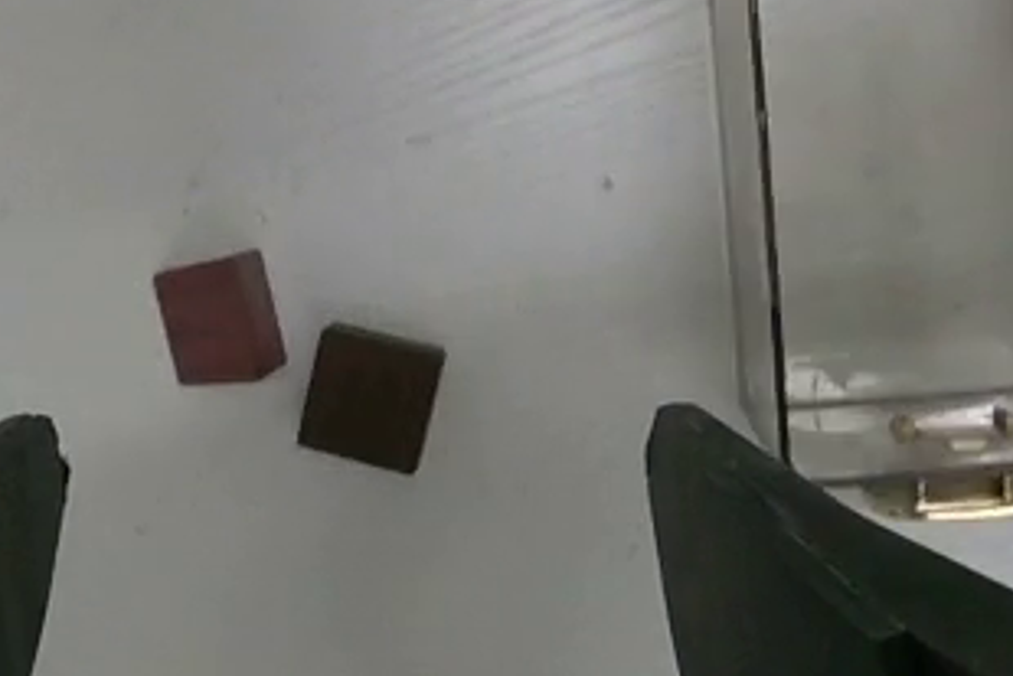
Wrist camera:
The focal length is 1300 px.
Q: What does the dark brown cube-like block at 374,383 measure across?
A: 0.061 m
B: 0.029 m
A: B
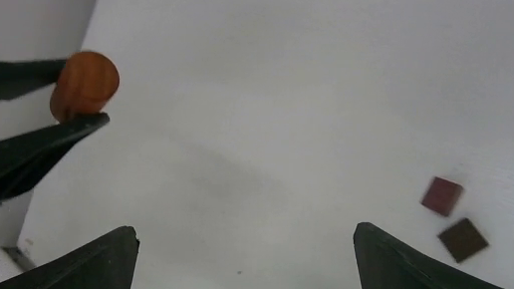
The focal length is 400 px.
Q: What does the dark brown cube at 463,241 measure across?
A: 0.028 m.
